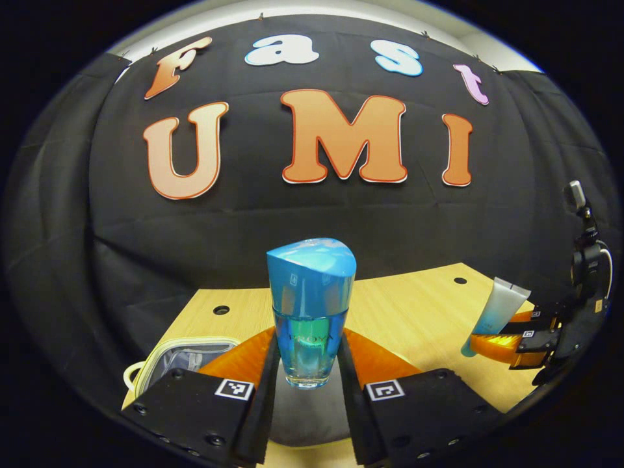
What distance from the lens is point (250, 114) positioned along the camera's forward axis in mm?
489

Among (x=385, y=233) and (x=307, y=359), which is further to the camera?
(x=385, y=233)

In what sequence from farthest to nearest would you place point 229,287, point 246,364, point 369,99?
point 229,287 → point 369,99 → point 246,364

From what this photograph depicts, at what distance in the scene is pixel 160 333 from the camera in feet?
2.126

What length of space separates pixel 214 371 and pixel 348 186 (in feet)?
1.952

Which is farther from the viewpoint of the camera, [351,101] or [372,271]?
[372,271]

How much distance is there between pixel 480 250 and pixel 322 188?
80.6 centimetres

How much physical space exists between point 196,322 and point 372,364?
1.973ft

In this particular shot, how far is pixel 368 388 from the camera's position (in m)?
0.061

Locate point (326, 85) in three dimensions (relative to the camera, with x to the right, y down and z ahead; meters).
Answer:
(0.045, -0.508, 0.473)

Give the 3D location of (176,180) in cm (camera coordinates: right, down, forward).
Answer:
(-41.6, -19.0, 52.3)

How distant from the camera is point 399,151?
565mm

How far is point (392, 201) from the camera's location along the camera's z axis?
628 millimetres

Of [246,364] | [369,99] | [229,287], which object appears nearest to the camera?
[246,364]

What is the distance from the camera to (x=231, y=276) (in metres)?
0.673

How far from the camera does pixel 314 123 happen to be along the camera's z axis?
0.514 meters

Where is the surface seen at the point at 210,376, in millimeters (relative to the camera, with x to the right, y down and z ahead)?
(-45, 71, 63)

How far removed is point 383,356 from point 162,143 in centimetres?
76.0

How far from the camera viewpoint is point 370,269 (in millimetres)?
718

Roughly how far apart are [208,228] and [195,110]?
43.5cm

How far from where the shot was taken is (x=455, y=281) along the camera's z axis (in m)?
0.654

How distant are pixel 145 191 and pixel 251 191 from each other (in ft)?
1.303

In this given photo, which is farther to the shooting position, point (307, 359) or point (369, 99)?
point (369, 99)
